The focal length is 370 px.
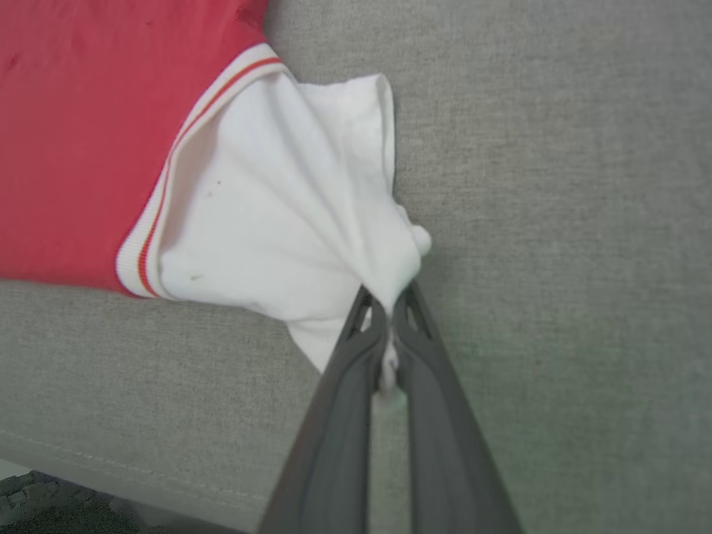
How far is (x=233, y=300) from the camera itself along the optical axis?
131 millimetres

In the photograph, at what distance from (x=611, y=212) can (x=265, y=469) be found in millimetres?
146

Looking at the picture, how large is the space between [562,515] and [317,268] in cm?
10.5

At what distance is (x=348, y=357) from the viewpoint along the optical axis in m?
0.07

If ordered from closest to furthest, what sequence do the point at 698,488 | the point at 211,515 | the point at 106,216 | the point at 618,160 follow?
1. the point at 698,488
2. the point at 618,160
3. the point at 211,515
4. the point at 106,216

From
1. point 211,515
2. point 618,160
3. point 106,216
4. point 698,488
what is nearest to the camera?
point 698,488

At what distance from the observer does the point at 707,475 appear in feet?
0.29

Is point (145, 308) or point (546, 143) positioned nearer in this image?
point (546, 143)

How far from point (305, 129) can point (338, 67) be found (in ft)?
0.15

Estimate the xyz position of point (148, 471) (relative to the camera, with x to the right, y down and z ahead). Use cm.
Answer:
(-7.9, 7.8, 14.2)

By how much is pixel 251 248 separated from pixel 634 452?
13.5 centimetres

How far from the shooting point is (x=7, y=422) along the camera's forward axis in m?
0.17

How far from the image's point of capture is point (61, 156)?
18.1 cm

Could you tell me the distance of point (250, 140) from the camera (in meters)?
0.13

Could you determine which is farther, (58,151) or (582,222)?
(58,151)

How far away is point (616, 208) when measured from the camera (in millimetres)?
109

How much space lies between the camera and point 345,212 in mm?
111

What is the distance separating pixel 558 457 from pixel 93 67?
0.869 ft

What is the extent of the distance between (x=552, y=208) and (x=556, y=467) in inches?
3.14

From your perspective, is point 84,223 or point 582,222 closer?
point 582,222

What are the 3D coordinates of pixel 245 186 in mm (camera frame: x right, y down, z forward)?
(-39, -29, 133)

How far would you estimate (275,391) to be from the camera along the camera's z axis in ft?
0.43

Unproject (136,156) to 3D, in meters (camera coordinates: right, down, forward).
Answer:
(-0.097, -0.049, 0.167)
